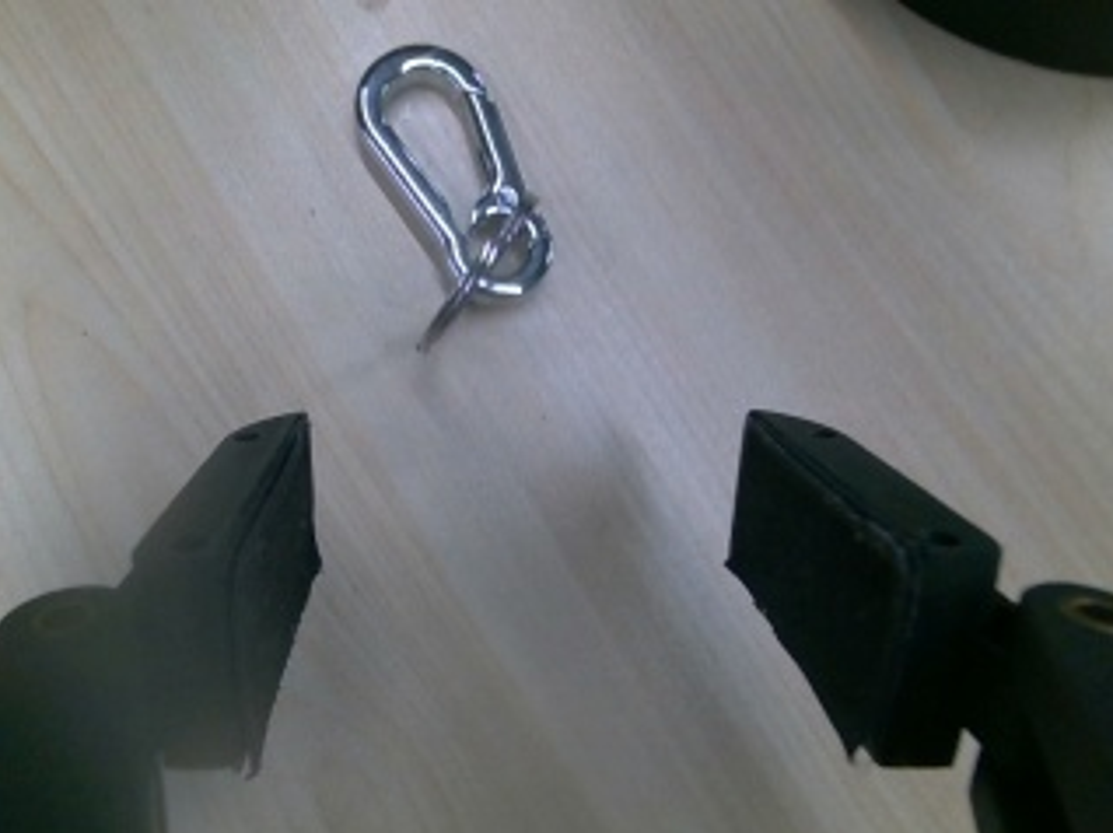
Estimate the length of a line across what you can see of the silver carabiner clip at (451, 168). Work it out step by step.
Physical span ≈ 4.7 cm
Opposite edges: (417, 47), (488, 299)
Apparent span = √((488 − 417)² + (299 − 47)²) = 262 px
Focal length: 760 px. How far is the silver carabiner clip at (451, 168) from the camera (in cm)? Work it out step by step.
Distance = focal length × physical span / apparent span = 760 × 4.7 / 262 = 13.6 cm
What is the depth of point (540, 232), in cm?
13.4
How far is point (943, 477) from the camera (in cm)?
13.5
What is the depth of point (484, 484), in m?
0.133
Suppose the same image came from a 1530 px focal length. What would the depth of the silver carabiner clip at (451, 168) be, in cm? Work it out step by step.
Distance = focal length × physical span / apparent span = 1530 × 4.7 / 262 = 27.4 cm
